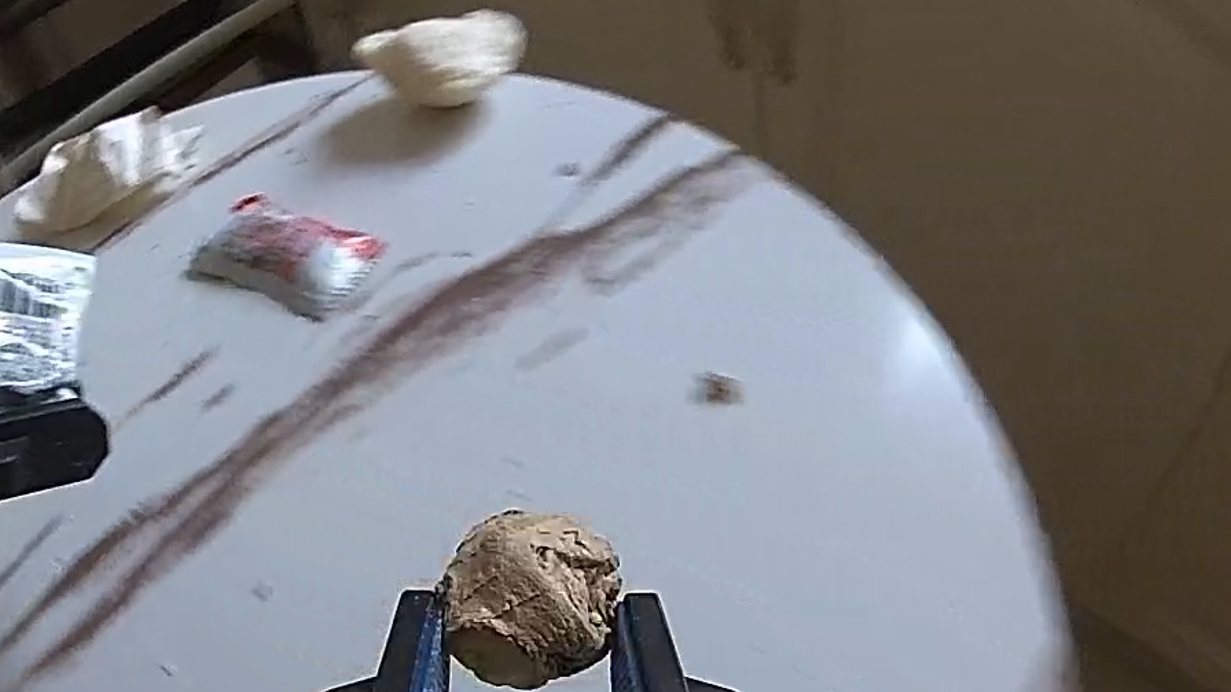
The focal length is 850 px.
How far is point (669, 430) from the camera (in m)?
0.206
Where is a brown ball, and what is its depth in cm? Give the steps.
Pixel: (532, 586)
Endpoints: (520, 688), (538, 515)
Apparent size = √((538 − 520)² + (688 − 515)²) = 174 px
Real size ≈ 2.6 cm
Depth = focal length × real size ÷ apparent size = 850 × 2.6 ÷ 174 = 12.7 cm
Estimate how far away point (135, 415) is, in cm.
25.5
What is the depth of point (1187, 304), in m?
0.444
